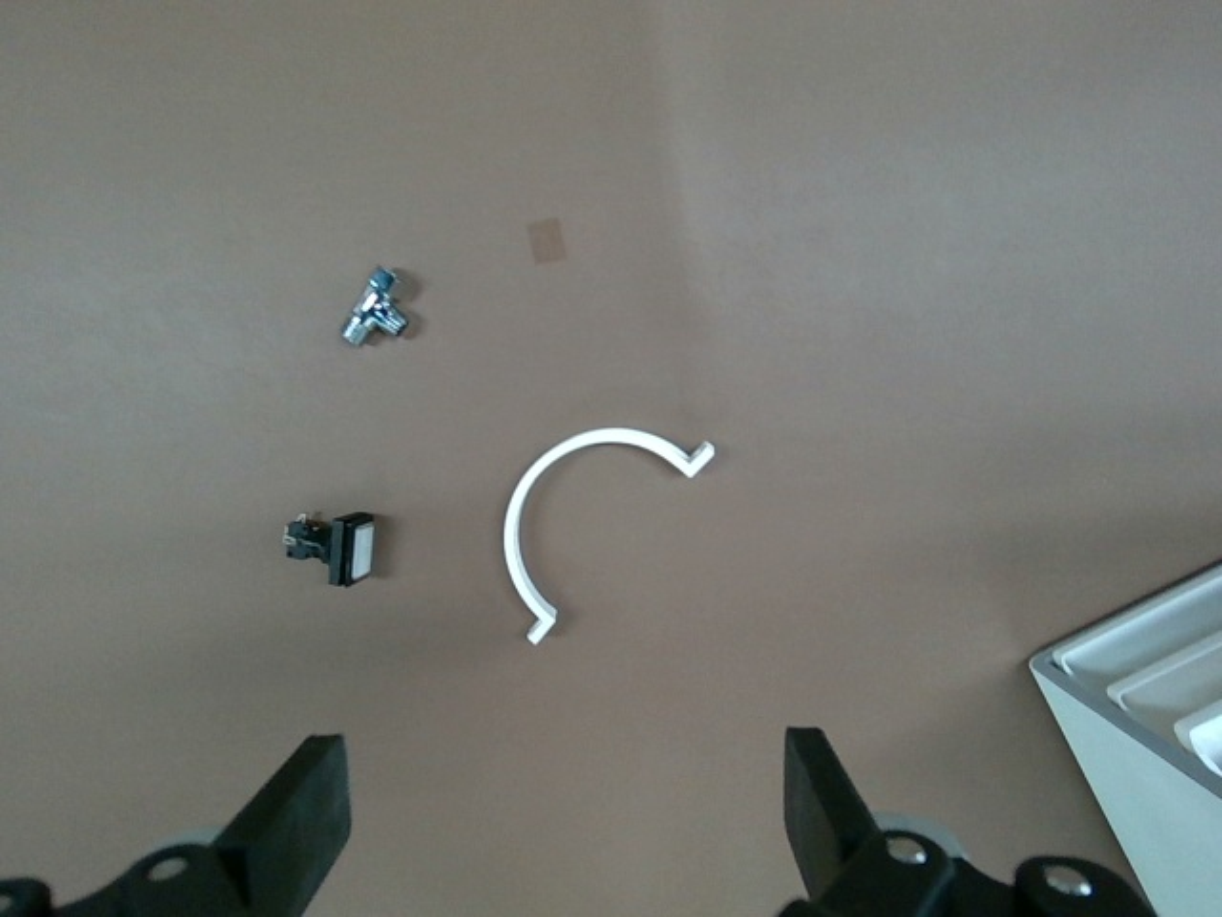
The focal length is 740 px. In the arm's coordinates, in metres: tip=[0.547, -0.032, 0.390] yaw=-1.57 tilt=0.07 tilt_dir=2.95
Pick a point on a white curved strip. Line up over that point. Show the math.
White curved strip: at (617, 434)
Spot straight below the gripper: (610, 467)
Offset right in the image ≈ 0.006 m
Offset up in the image ≈ 0.026 m
Image right, in the arm's axes = (cos(yaw), sin(yaw)) = (cos(-1.57), sin(-1.57)) = (0.001, -1.000)
Image up, in the arm's axes = (-sin(yaw), cos(yaw)) = (1.000, 0.001)
Move = offset right × image right + offset up × image up = 0.006 × (0.001, -1.000) + 0.026 × (1.000, 0.001) = (0.026, -0.006) m
Target = tip + move = (0.547, -0.032) + (0.026, -0.006) = (0.573, -0.038) m
Distance to move = √(0.026² + (-0.006)²) = 0.027 m
Lined up already (within 0.02 m)? 0.027 ≥ 0.02, so no
